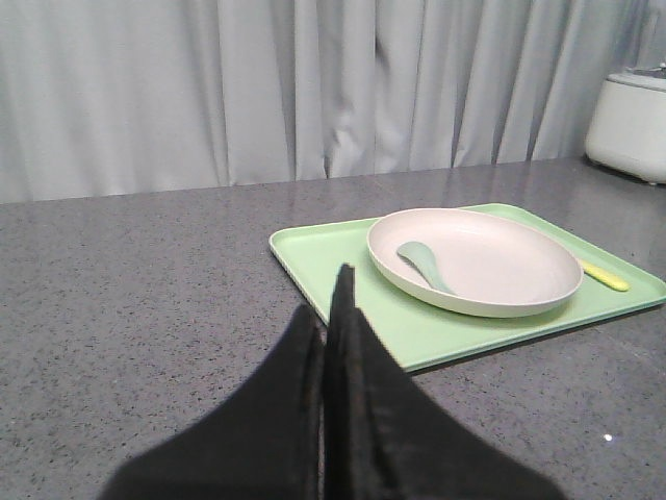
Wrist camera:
[request] Depth estimate for the surface at [336, 251], please.
[reply] The depth is 59.2 cm.
[request] Give me the range from the camera to the surface at [555, 346].
[reply] Maybe 45.5 cm.
[request] Is the surface at [61, 396] more than 20 cm from where the picture was taken? Reply YES or NO.
[reply] YES
[request] Compute the depth of the surface at [614, 479] in camera coordinates.
[reply] Close to 32.9 cm.
[request] Could you estimate how far the surface at [189, 270] is from the camera?
[reply] Maybe 53.6 cm.
